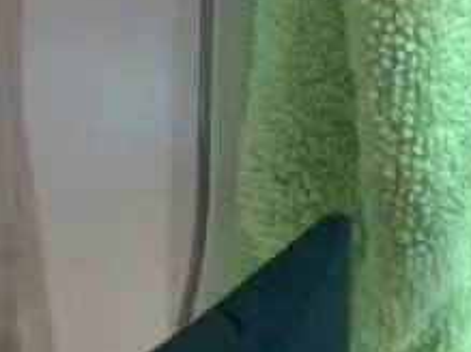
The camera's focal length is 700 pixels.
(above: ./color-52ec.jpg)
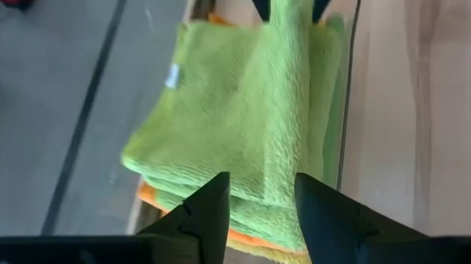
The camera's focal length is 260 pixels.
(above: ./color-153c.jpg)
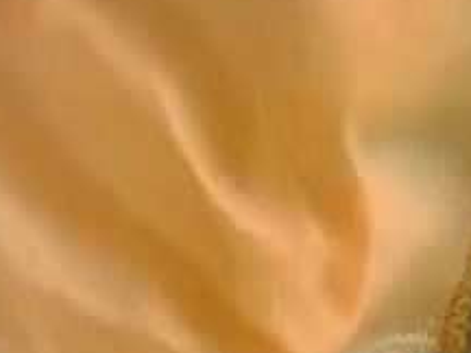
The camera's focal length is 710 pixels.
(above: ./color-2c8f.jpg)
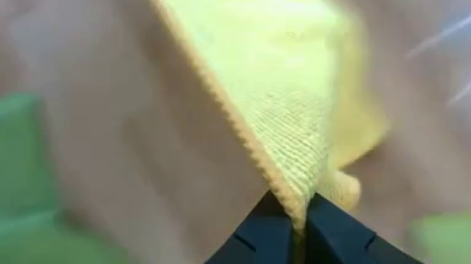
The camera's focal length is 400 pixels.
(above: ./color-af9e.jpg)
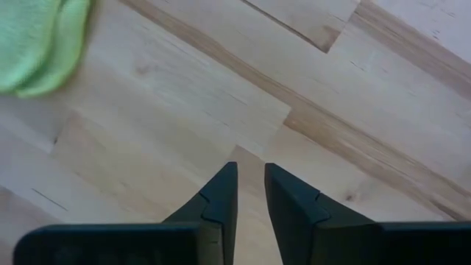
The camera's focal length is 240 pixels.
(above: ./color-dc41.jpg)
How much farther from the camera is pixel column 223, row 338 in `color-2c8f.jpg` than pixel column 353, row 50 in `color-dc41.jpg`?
11 cm.
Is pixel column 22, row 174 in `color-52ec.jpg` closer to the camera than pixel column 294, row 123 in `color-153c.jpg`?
No.
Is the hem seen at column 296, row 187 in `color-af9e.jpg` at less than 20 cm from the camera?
Yes.
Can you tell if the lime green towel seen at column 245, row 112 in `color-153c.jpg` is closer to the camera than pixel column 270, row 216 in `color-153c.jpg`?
No.
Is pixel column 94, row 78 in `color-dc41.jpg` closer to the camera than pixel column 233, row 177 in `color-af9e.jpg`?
Yes.
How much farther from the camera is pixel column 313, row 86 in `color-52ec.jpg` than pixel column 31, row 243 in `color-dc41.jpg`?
9 cm.
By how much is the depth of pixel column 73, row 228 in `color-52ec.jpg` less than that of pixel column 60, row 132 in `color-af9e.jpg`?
11 cm.
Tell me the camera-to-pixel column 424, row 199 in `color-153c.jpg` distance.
~21 cm.
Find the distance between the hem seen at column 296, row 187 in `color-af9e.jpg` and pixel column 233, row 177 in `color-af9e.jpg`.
~24 cm.
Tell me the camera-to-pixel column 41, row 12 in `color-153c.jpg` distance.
~186 cm.
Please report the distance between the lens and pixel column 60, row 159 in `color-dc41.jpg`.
~19 cm.
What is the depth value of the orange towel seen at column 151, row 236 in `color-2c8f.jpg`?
~28 cm.
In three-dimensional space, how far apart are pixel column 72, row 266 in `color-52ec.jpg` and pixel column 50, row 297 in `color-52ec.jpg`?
~1 cm.
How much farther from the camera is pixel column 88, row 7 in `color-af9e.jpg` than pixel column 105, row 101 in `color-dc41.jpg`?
18 cm.
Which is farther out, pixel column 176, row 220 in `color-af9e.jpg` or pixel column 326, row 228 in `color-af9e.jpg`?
Pixel column 176, row 220 in `color-af9e.jpg`.
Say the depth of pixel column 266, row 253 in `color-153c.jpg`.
~21 cm.
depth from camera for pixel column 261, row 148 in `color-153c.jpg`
~17 cm.
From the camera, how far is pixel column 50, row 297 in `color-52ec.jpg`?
~23 cm.
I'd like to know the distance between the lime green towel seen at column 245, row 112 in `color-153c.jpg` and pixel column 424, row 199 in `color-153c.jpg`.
~17 cm.
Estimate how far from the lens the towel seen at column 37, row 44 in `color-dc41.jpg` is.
~18 cm.
